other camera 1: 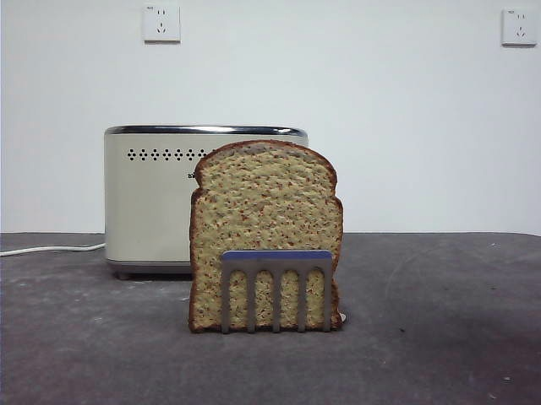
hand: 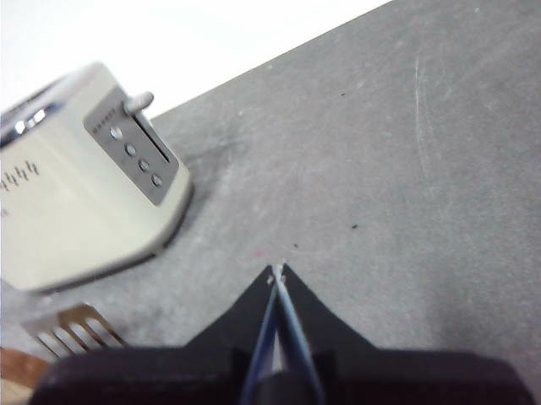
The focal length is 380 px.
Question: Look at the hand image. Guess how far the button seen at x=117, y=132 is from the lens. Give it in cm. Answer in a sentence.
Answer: The camera sees the button seen at x=117, y=132 at a depth of 37.4 cm.

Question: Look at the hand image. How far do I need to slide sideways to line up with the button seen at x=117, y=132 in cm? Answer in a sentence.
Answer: Measured sideways from the fingers, the position of the button seen at x=117, y=132 is 15.7 cm left.

